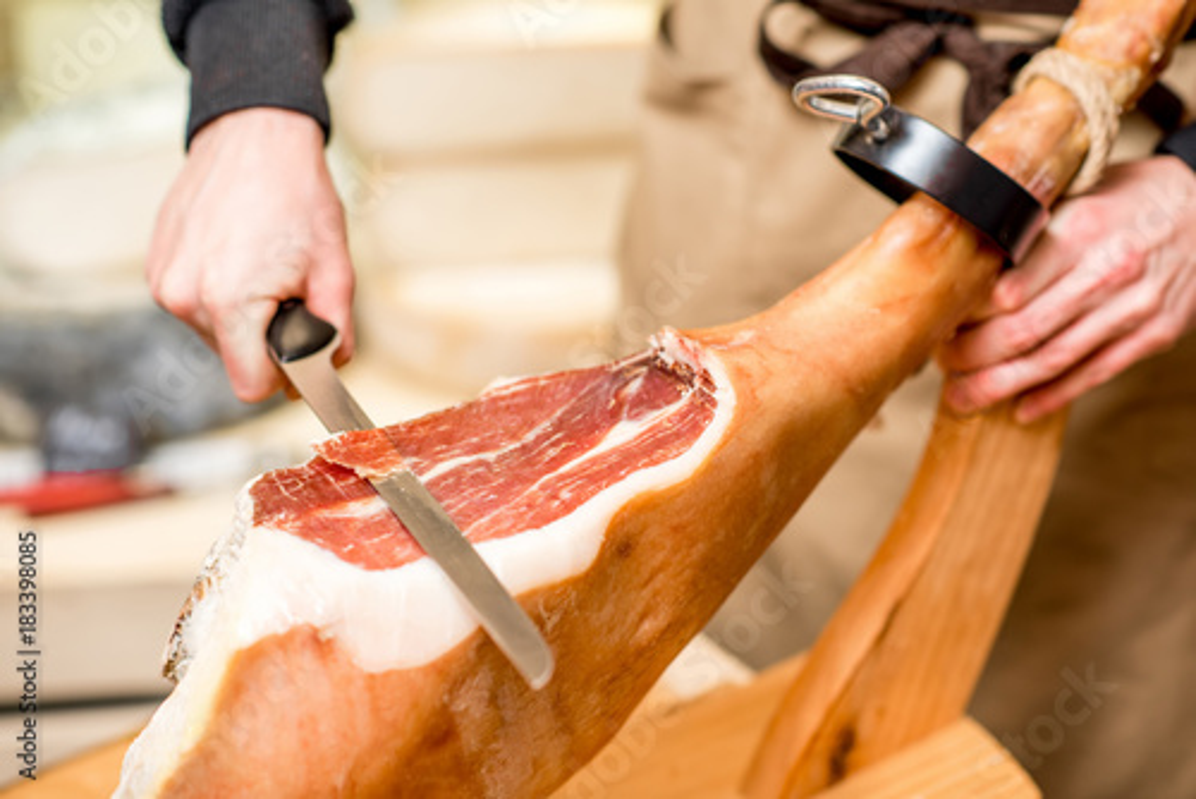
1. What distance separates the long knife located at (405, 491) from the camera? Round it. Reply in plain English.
From the viewpoint of this photo, the long knife located at (405, 491) is 93 cm away.
